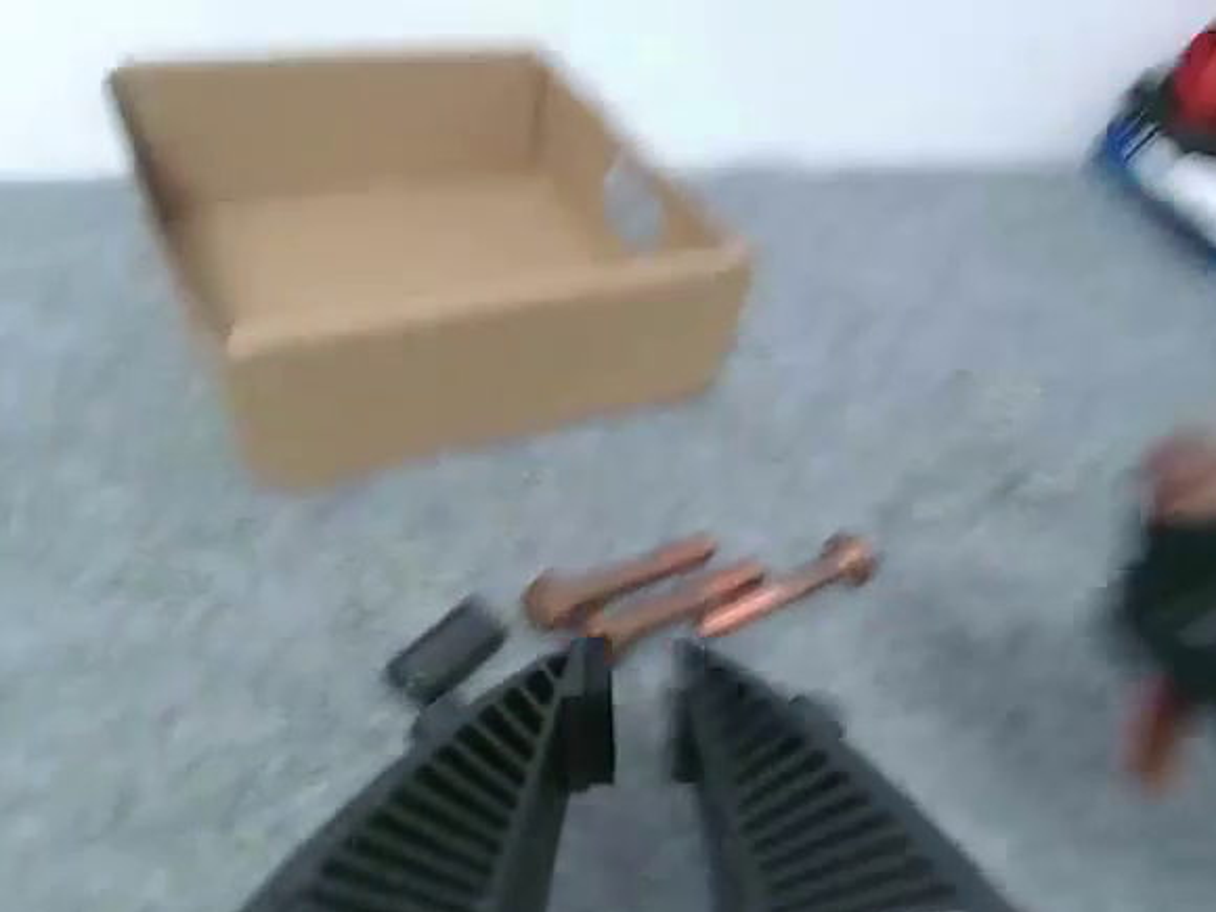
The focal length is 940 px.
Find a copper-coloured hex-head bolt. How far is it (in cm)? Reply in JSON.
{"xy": [560, 598], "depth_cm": 29.4}
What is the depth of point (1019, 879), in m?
0.278
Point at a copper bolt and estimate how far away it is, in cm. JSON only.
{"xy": [850, 560], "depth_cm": 33.3}
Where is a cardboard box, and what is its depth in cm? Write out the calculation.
Pixel: (411, 271)
Endpoints: (182, 284), (655, 172)
Apparent span = sqrt((655 - 182)^2 + (284 - 172)^2) = 486 px
Physical span: about 20.0 cm
Distance from the camera = focal length * physical span / apparent span = 940 * 20.0 / 486 = 38.7 cm
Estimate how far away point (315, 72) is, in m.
0.406
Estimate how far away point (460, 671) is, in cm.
27.6
